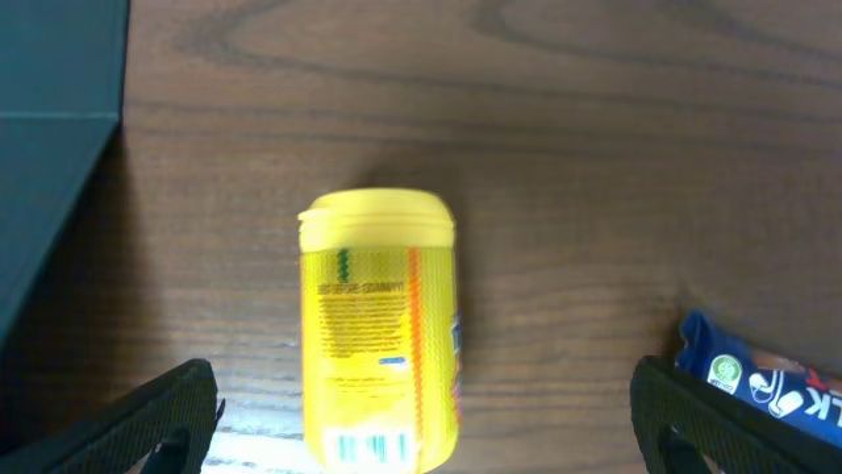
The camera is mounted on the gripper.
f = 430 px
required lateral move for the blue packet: right
